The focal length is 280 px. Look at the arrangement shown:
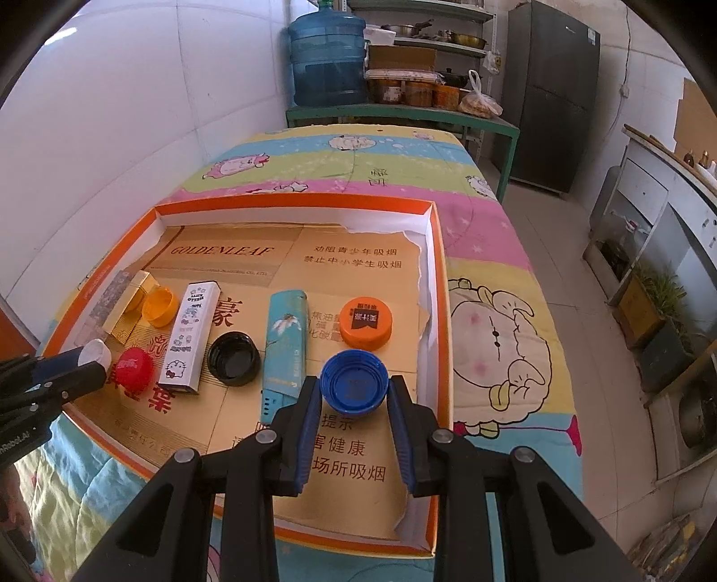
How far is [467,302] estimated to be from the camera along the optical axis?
18.0 cm

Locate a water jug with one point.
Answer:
(330, 63)

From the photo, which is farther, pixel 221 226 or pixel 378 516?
pixel 221 226

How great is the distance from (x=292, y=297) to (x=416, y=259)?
3.78 inches

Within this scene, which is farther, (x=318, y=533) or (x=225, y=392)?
(x=225, y=392)

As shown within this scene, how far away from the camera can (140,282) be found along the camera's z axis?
6.53 inches

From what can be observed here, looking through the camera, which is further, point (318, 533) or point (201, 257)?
point (201, 257)

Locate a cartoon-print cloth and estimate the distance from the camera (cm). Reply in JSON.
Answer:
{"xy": [498, 323], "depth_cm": 16.8}

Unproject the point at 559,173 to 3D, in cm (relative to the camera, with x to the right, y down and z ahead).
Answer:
(147.8, -101.0, 138.7)

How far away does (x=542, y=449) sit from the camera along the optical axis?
0.365 feet

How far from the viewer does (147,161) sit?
0.955ft

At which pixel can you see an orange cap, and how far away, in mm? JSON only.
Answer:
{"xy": [365, 323], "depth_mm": 148}

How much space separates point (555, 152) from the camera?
1.28m

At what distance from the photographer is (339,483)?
10.9 centimetres

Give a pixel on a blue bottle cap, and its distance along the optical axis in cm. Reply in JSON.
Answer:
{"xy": [354, 387], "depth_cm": 12.8}

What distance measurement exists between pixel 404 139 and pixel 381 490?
53.8 centimetres

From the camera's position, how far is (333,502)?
0.10 metres

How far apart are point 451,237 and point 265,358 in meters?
0.18

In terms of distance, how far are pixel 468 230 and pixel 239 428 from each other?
245 millimetres

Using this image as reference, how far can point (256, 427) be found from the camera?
126mm

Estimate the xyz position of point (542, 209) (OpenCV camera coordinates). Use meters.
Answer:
(1.162, -0.644, 1.340)
